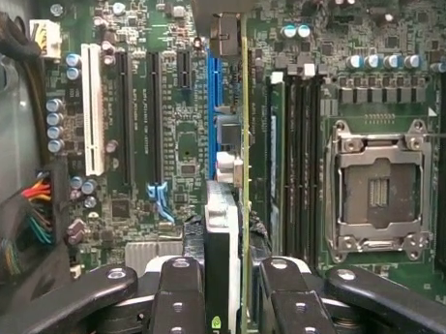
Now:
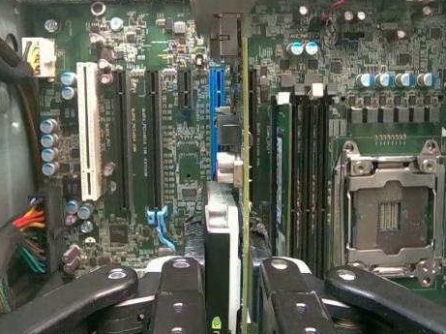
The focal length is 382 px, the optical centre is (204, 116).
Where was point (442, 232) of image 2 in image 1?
[429, 208]
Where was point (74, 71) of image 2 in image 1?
[78, 52]
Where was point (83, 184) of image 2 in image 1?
[87, 160]
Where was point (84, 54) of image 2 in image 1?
[88, 37]
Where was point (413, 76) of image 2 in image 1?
[401, 59]
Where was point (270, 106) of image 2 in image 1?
[264, 86]
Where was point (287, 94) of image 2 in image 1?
[281, 73]
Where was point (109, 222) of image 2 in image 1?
[112, 197]
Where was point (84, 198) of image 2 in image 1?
[88, 174]
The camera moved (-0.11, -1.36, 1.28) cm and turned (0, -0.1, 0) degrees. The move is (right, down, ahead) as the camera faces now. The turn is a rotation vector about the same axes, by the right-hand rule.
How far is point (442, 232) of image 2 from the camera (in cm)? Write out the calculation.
Match in image 1: (429, 208)
Lens distortion: small
Without the rotation = (429, 208) rotated by (0, 0.1, 0) degrees = (430, 208)
Shift in y = 208 − 232 = -24 px
Pixels from centre = 208 − 116 = 92 px
Depth = (focal length × move down − pixels from centre × move ahead) / shift = (382 × (-1.36) − 92 × 1.28) / (-24) = (-519.52 − 117.76) / (-24) = -637.28 / (-24) = 26.6 cm
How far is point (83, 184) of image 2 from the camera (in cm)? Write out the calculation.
Match in image 1: (87, 160)
Lens distortion: small
Without the rotation = (87, 160) rotated by (0, 0.1, 0) degrees = (88, 160)
Shift in y = 160 − 184 = -24 px
Pixels from centre = 160 − 116 = 44 px
Depth = (focal length × move down − pixels from centre × move ahead) / shift = (382 × (-1.36) − 44 × 1.28) / (-24) = (-519.52 − 56.32) / (-24) = -575.84 / (-24) = 24.0 cm
